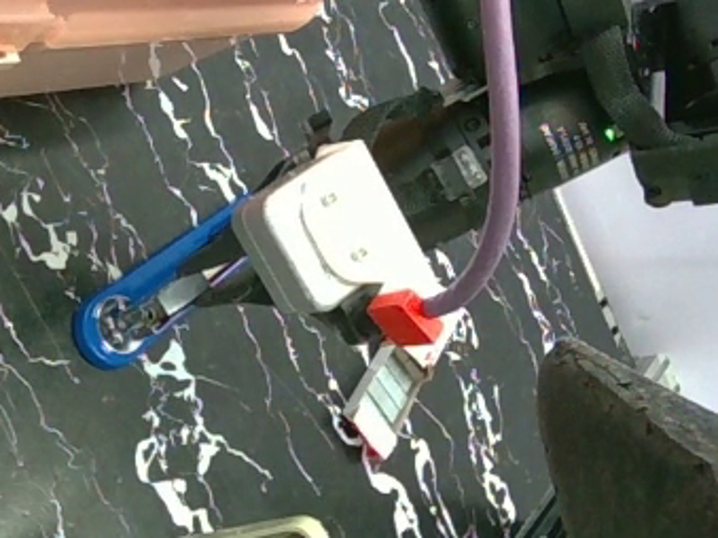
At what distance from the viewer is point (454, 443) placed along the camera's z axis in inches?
25.34

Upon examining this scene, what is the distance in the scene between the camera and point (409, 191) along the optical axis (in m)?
0.362

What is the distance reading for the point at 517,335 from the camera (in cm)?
74.8

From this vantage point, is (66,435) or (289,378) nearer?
(66,435)

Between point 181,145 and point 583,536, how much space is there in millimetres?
414

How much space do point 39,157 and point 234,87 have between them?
0.157 m

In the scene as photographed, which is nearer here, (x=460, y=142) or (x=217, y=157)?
(x=460, y=142)

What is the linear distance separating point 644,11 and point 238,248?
0.612ft

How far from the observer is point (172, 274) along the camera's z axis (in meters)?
0.470

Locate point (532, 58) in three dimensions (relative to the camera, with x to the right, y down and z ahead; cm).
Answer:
(6.1, -7.5, 32.8)

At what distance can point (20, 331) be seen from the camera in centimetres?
40.3

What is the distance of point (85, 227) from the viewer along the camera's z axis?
1.459ft

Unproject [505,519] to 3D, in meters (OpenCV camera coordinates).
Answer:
(0.102, 0.178, 0.667)

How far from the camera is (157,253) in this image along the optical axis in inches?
18.57

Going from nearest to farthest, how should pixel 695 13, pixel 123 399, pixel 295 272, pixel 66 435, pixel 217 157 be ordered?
pixel 295 272 < pixel 695 13 < pixel 66 435 < pixel 123 399 < pixel 217 157

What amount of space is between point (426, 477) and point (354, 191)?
1.175 ft

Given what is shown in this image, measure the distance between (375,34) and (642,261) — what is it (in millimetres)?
387

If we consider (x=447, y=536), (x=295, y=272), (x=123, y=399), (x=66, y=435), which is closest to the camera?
(x=295, y=272)

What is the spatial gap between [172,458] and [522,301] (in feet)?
1.285

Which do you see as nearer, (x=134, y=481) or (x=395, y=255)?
(x=395, y=255)

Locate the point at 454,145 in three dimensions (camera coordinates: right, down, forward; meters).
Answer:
(0.036, -0.048, 0.357)

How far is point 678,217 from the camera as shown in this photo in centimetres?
89.1

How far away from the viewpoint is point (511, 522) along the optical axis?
67.3 cm
